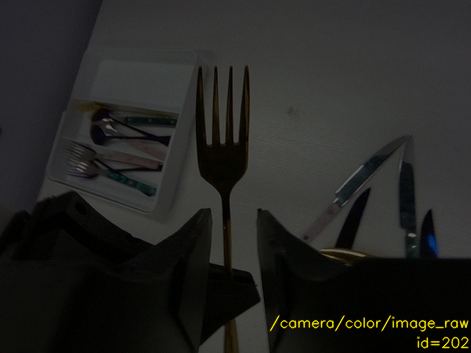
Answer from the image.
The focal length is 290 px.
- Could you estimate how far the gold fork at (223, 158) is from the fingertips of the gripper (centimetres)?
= 3.1
